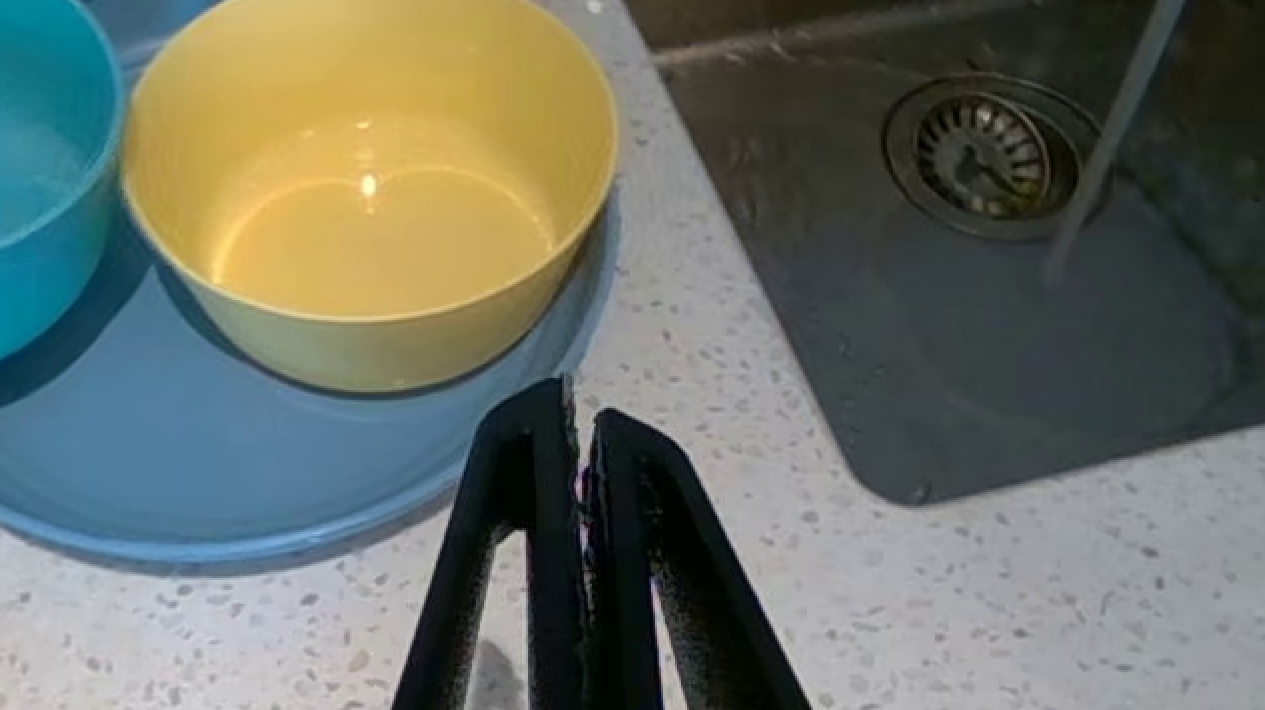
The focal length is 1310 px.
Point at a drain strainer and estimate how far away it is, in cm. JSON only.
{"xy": [985, 137], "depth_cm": 66.2}
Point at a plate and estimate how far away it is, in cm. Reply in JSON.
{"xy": [131, 447], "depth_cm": 32.2}
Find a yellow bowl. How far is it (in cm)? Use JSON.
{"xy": [371, 117], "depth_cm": 36.4}
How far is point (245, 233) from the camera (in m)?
0.35
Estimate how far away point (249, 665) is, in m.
0.30
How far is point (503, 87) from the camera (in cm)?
34.7
